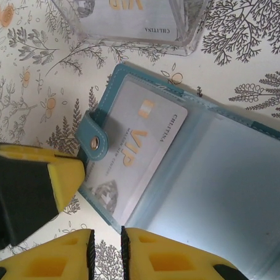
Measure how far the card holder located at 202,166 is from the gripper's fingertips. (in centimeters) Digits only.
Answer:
6.7
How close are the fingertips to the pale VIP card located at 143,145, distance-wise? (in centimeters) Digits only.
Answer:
7.6
